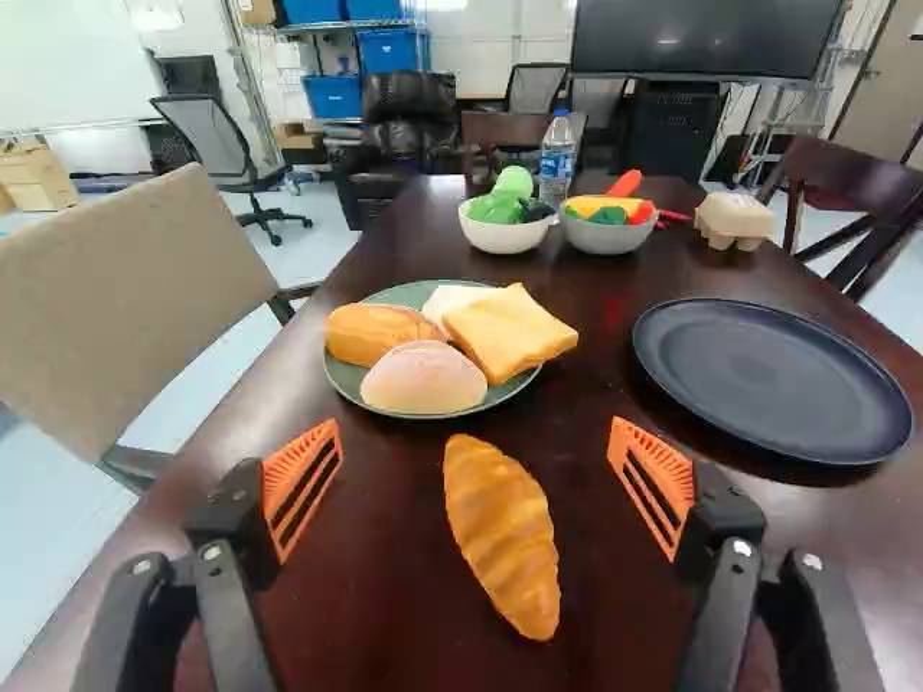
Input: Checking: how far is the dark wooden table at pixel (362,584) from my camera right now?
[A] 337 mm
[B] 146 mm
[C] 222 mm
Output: [C] 222 mm
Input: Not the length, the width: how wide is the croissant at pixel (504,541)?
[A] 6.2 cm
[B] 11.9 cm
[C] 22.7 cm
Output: [A] 6.2 cm
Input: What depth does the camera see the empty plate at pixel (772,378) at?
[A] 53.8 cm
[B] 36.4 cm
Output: [B] 36.4 cm
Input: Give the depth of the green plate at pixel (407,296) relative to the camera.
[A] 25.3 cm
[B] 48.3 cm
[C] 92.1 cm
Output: [B] 48.3 cm
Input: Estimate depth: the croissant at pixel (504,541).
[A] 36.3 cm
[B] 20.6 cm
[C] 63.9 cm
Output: [B] 20.6 cm
